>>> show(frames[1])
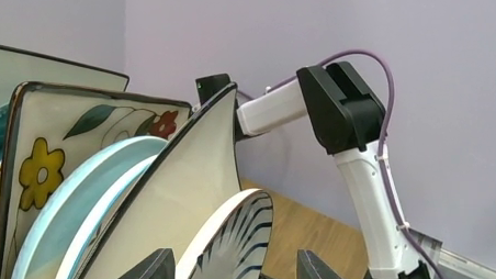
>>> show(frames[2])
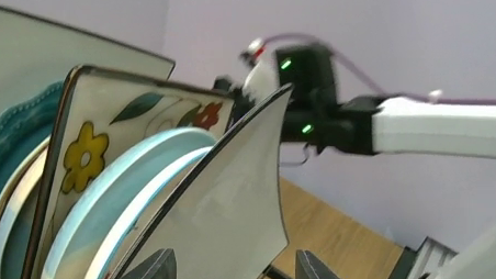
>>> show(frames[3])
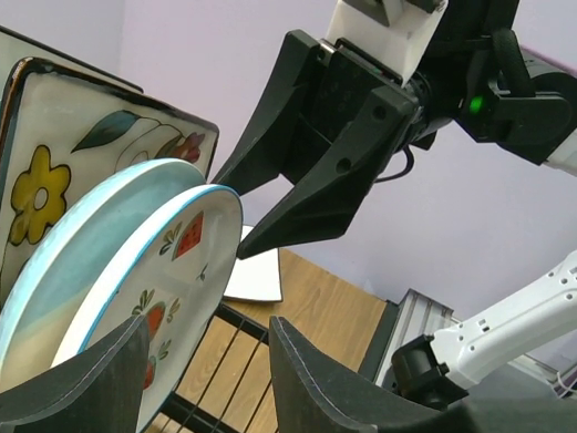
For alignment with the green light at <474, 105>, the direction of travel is right.
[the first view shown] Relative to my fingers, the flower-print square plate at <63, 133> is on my left.
